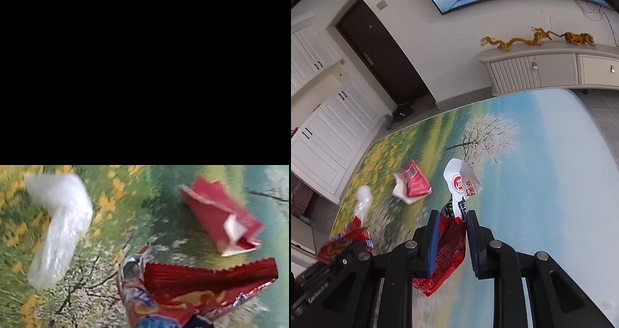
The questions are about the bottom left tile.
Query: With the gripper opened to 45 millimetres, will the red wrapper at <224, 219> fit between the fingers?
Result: yes
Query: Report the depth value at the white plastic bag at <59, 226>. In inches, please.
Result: 6.4
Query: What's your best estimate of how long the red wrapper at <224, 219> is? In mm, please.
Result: 73
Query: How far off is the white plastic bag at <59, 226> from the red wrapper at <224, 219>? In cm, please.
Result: 11.4
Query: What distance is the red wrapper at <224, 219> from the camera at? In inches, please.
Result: 7.9
